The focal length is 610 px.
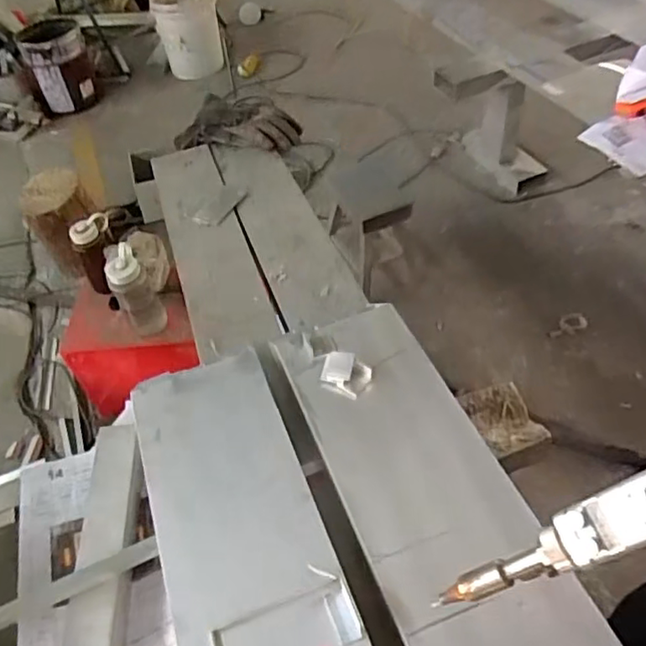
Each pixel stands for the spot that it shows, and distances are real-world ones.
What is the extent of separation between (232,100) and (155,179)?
161.2cm

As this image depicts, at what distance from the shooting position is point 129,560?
0.64 m

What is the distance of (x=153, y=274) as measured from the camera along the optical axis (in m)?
1.29

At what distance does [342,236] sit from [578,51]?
0.88m

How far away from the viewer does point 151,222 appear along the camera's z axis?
128.0 cm

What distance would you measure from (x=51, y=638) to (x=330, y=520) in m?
0.33

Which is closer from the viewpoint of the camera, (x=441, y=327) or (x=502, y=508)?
(x=502, y=508)

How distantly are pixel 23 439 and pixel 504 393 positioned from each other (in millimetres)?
1264

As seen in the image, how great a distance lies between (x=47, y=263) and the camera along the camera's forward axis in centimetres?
196.5

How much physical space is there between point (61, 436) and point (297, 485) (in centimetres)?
117.5

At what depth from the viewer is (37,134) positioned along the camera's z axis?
256.8cm

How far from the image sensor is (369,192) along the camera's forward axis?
193.4 centimetres

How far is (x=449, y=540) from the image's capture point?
0.55 meters

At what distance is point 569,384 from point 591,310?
0.25 m

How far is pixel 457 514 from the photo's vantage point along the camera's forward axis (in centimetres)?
55.9

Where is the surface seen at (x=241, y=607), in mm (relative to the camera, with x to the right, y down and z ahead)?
(-71, 244, 535)

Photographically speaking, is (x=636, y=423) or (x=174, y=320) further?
(x=636, y=423)

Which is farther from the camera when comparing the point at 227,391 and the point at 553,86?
the point at 553,86

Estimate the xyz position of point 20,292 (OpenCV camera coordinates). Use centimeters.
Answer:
(-97.4, -9.8, 189.1)

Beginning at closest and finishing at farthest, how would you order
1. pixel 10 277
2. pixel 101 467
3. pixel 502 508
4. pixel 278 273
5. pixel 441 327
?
pixel 502 508, pixel 101 467, pixel 278 273, pixel 441 327, pixel 10 277

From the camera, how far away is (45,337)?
1.77m

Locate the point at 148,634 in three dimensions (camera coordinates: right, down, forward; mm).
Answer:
(-187, 330, 656)

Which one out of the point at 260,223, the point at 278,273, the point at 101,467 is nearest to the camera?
the point at 101,467
